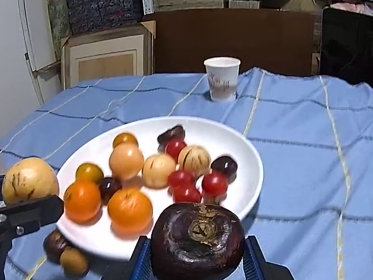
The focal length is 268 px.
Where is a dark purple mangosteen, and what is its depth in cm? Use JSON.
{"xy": [197, 253], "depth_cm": 10.3}
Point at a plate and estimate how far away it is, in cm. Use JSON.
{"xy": [241, 149], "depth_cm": 34.6}
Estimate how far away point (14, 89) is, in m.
1.223
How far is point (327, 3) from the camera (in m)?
1.056
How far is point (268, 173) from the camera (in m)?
0.350
